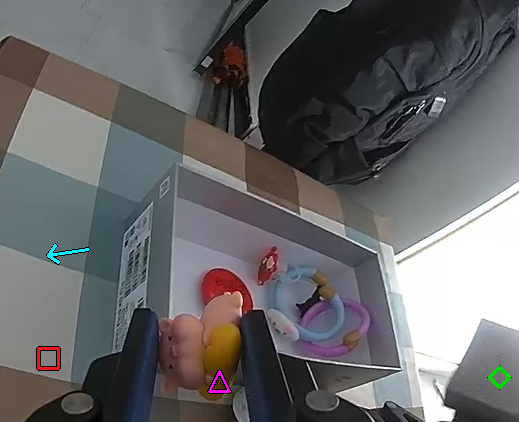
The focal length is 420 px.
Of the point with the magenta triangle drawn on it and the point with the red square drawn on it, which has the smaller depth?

The point with the magenta triangle drawn on it

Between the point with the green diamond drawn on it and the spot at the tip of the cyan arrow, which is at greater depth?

The spot at the tip of the cyan arrow

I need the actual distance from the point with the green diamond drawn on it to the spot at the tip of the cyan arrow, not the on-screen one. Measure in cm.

About 22.6 centimetres

